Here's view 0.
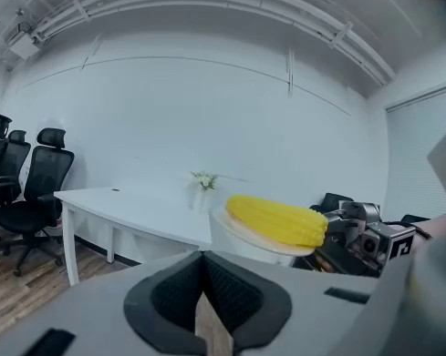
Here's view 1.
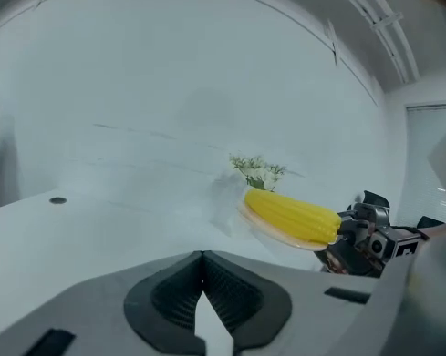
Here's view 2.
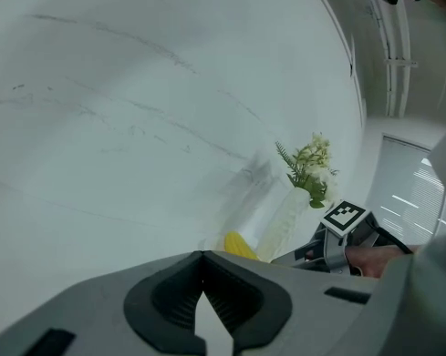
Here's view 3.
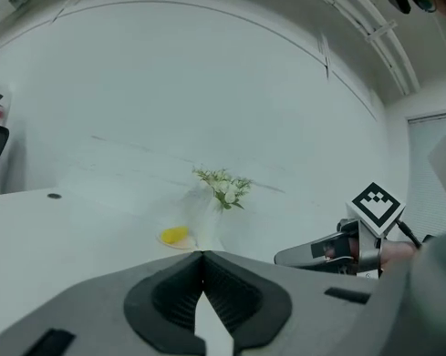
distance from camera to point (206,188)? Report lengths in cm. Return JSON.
{"estimate_cm": 63.4}

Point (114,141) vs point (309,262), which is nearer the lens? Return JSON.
{"estimate": "point (309,262)"}

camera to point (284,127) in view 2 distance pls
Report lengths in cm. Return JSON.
{"estimate_cm": 40.9}

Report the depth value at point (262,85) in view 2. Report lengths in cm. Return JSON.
{"estimate_cm": 31.7}

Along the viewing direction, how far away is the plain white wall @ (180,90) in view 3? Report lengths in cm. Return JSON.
{"estimate_cm": 59.2}

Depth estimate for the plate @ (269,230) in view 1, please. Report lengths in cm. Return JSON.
{"estimate_cm": 20.6}

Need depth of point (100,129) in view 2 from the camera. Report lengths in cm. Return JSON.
{"estimate_cm": 16.1}

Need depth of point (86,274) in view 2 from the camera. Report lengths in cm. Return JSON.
{"estimate_cm": 18.3}

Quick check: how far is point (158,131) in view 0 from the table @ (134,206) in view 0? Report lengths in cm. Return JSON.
{"estimate_cm": 71.8}

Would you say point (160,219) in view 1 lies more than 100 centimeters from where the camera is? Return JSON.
{"estimate": false}

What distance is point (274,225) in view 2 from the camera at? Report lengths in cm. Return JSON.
{"estimate_cm": 32.4}

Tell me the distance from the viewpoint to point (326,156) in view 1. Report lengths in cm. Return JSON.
{"estimate_cm": 81.2}

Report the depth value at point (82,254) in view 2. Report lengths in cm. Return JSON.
{"estimate_cm": 17.4}

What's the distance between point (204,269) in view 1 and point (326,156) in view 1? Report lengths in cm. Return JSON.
{"estimate_cm": 101.2}

